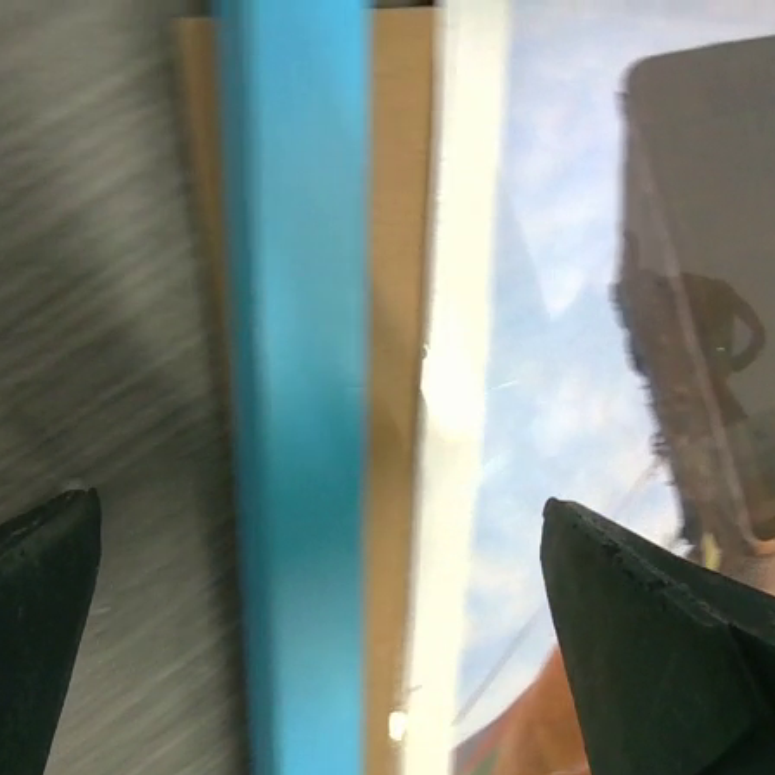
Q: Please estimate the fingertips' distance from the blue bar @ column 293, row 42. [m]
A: 0.084
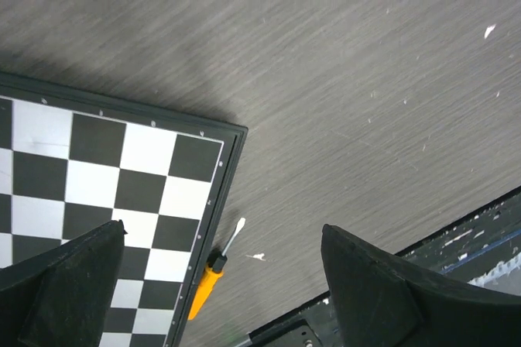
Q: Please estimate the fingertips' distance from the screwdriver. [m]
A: 0.184
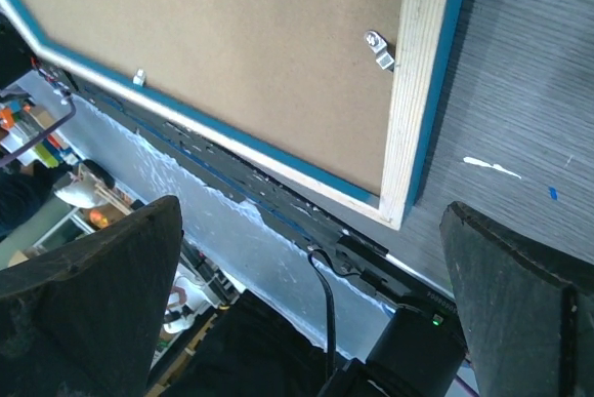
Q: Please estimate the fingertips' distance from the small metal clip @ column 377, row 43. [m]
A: 0.074
